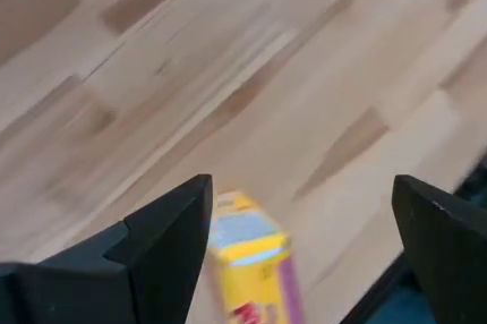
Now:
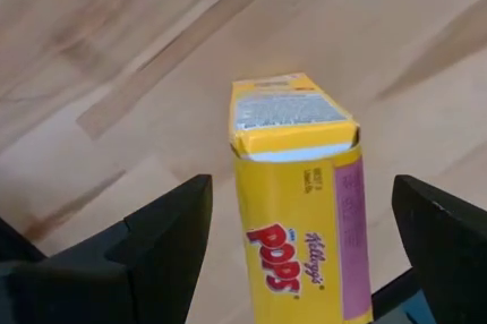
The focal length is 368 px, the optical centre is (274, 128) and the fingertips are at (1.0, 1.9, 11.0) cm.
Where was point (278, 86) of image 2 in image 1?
[226, 207]
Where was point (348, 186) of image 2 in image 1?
[286, 273]
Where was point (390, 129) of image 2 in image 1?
[306, 222]
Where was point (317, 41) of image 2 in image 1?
[246, 166]
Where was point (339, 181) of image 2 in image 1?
[281, 270]
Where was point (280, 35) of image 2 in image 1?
[219, 166]
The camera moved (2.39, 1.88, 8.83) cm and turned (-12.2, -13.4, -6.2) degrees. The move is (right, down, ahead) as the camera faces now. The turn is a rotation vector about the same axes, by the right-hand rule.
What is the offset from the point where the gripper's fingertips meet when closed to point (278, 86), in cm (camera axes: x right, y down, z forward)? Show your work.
In image 1: (226, 207)
Lens distortion: small
Corrected for the turn = (226, 207) rotated by (12.2, 13.4, 6.2) degrees = (309, 126)
Disparity in y = 126 − 86 = 40 px
Pixels from centre = 126 − 128 = -2 px
Depth = (focal length × move down − pixels from centre × move ahead) ÷ disparity = (368 × 1.88 − (-2) × 8.83) ÷ 40 = (691.84 − (-17.66)) ÷ 40 = 709.5 ÷ 40 = 17.7 cm
Right of the camera = (x − centre x) × depth ÷ focal length = (278 − 274) × 17.7 ÷ 368 = 0.2 cm
Down from the camera = (y − centre y) × depth ÷ focal length = (86 − 128) × 17.7 ÷ 368 = -2.0 cm
From the fingertips = (right, down, depth) − fingertips = (0.2, -2.0, 17.7) − (1.0, 1.9, 11.0) = (-0.8, -3.9, 6.7) cm
Between the fingers? no
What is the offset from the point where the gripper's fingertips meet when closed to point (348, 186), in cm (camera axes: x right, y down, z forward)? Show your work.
In image 1: (286, 273)
Lens distortion: small
Corrected for the turn = (286, 273) rotated by (12.2, 13.4, 6.2) degrees = (360, 196)
Disparity in x = 360 − 348 = 12 px
Pixels from centre = 360 − 274 = 86 px
Depth = (focal length × move right − pixels from centre × move ahead) ÷ disparity = (368 × 2.39 − 86 × 8.83) ÷ 12 = (879.52 − 759.38) ÷ 12 = 120.14 ÷ 12 = 10.0 cm
Right of the camera = (x − centre x) × depth ÷ focal length = (348 − 274) × 10.0 ÷ 368 = 2.0 cm
Down from the camera = (y − centre y) × depth ÷ focal length = (186 − 128) × 10.0 ÷ 368 = 1.6 cm
From the fingertips = (right, down, depth) − fingertips = (2.0, 1.6, 10.0) − (1.0, 1.9, 11.0) = (1.0, -0.3, -1.0) cm
Between the fingers? yes
